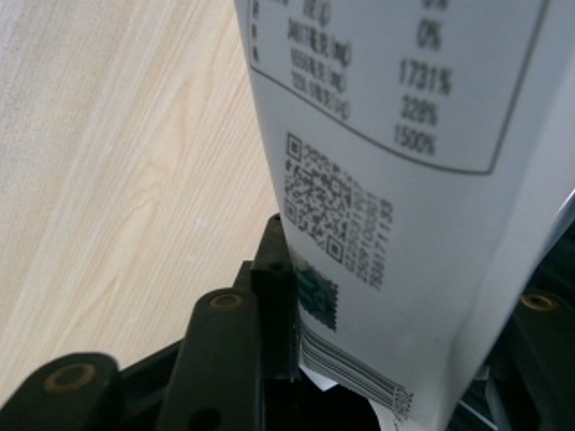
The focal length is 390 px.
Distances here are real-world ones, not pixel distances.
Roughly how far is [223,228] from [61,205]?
18.1 cm

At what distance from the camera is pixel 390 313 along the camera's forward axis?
0.234ft

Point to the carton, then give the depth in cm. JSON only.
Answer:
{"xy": [394, 135], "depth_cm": 5.2}

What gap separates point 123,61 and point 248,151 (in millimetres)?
155

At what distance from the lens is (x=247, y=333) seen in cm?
6.4

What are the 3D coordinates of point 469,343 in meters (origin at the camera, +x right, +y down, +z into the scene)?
(0.032, 0.022, 0.065)

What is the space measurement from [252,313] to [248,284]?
0.014m

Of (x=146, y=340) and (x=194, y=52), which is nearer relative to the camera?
(x=194, y=52)

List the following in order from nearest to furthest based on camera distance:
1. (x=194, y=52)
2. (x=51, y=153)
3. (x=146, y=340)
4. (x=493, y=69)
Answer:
(x=493, y=69), (x=51, y=153), (x=194, y=52), (x=146, y=340)

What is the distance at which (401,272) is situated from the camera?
64 millimetres

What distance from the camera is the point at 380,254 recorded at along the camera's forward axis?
65 millimetres

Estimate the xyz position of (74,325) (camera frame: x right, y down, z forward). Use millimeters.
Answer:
(-153, 80, 296)

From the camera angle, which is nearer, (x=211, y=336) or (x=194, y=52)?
(x=211, y=336)

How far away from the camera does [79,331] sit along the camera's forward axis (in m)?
0.304

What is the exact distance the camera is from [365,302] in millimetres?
74

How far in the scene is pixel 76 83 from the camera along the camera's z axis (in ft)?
0.630

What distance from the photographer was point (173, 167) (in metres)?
0.281

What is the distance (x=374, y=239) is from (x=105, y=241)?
0.804 ft
